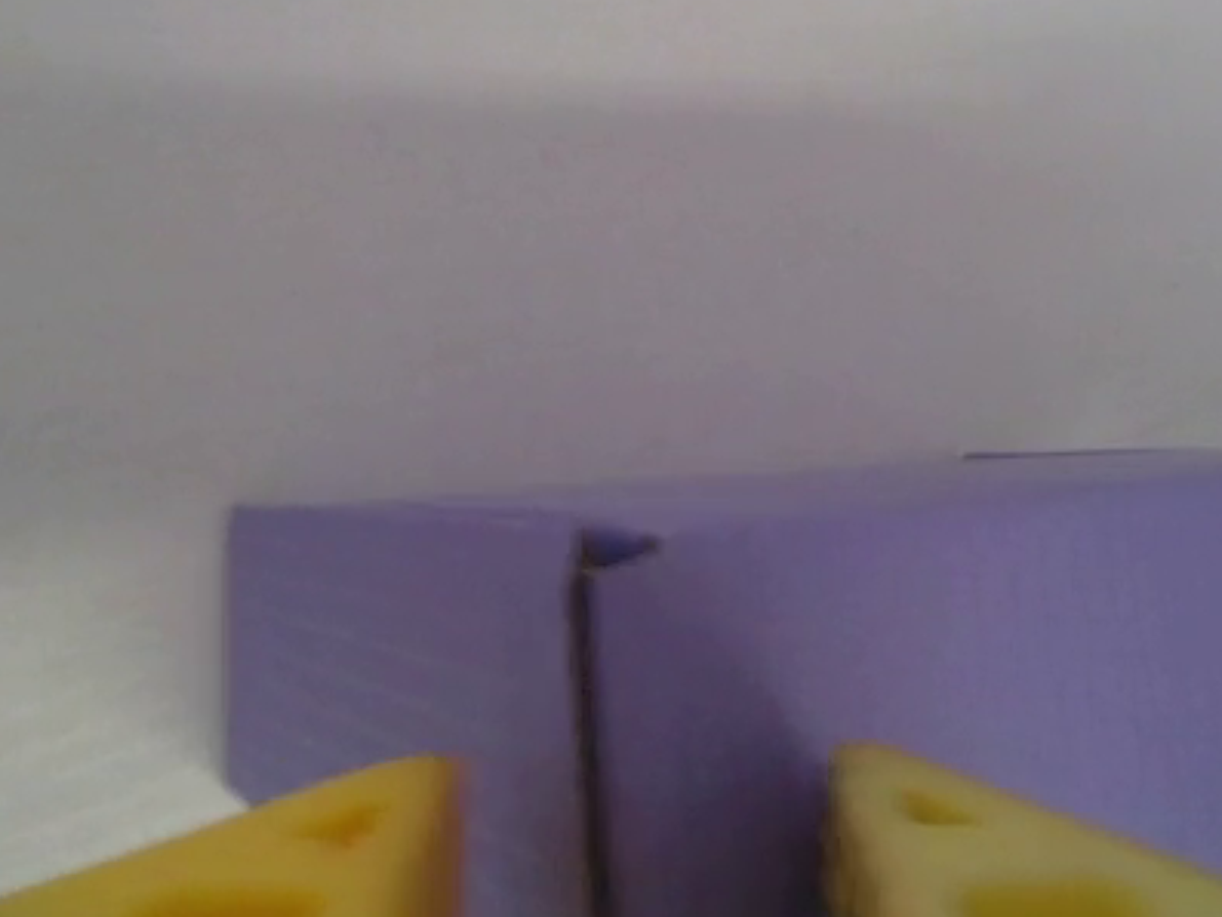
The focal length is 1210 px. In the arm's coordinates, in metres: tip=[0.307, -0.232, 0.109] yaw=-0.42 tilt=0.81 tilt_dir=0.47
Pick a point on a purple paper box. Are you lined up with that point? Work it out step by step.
Purple paper box: at (1208, 653)
Where the gripper would land if it went straight down: (644, 816)
Gap right in the image ≈ 0.072 m
Gap up in the image ≈ 0.009 m
Image right, in the arm's axes = (cos(yaw), sin(yaw)) = (cos(-0.42), sin(-0.42)) = (0.913, -0.408)
Image up, in the arm's axes = (-sin(yaw), cos(yaw)) = (0.408, 0.913)
Move = gap right · image right + gap up · image up = 0.072 · (0.913, -0.408) + 0.009 · (0.408, 0.913) = (0.069, -0.021) m
Target = tip + move = (0.307, -0.232) + (0.069, -0.021) = (0.376, -0.253) m
Distance to move = √(0.069² + (-0.021)²) = 0.072 m
Lined up (within 0.02 m)? 0.072 ≥ 0.02, so no
